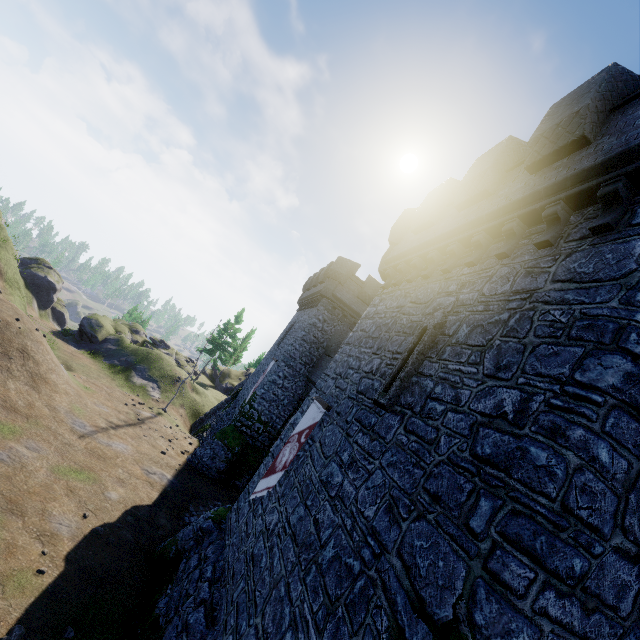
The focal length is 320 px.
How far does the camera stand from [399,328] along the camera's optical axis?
9.40 meters

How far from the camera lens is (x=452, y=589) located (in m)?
3.70

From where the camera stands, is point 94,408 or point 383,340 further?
point 94,408

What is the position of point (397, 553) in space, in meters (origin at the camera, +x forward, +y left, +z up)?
(4.62, -1.12, -3.37)

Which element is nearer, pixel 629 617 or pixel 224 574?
pixel 629 617

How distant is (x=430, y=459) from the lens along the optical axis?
5.22m

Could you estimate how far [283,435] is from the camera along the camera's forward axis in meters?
12.1

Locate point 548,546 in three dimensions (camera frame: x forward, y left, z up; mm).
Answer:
(3486, -2489, -2468)

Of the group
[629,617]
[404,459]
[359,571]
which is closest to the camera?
[629,617]

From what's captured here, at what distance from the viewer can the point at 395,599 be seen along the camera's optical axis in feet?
13.8

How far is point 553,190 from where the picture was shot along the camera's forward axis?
6.34 meters

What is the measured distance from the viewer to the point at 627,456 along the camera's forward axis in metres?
3.76

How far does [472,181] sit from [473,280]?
137 inches

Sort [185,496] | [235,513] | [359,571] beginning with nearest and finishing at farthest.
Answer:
[359,571] → [235,513] → [185,496]

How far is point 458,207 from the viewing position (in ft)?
31.8

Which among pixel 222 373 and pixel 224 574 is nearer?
pixel 224 574

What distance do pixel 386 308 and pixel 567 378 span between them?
737 cm

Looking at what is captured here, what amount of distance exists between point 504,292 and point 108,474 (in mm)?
17054

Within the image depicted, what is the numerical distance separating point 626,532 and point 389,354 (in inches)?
221

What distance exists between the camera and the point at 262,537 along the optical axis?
8.38 metres

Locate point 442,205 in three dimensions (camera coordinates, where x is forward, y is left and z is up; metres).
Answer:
(11.12, -4.26, 3.98)

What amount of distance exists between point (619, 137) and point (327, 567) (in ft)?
29.8

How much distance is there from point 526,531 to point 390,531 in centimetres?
209
